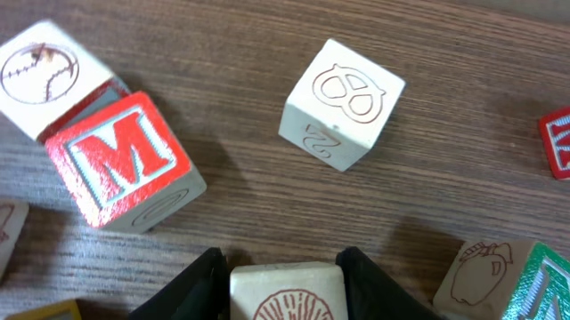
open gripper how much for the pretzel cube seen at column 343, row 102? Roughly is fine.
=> 3 cm
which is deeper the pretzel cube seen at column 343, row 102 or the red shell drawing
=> The pretzel cube
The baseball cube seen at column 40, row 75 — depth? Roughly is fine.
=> 9 cm
